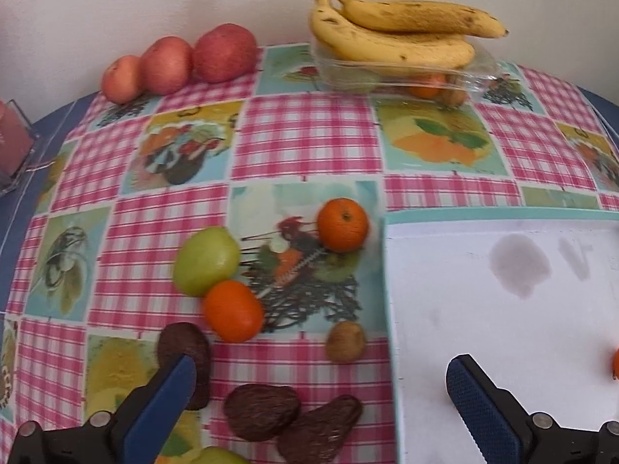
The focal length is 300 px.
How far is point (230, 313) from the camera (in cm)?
16.7
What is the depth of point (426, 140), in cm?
24.3
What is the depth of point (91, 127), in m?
0.300
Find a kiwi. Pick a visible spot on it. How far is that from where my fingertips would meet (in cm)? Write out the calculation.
Where the fingertips would meet: pixel (318, 345), depth ≈ 13.1 cm
Kiwi: pixel (345, 341), depth ≈ 17.0 cm
Forward = object depth − fingertip depth = 17.0 − 13.1 = 3.9 cm
Right of the fingertips ≈ 1.6 cm
Down from the fingertips ≈ 0.8 cm
Straight-line distance = √(forward² + right² + down²) = √(3.9² + 1.6² + 0.8²) = 4.3 cm
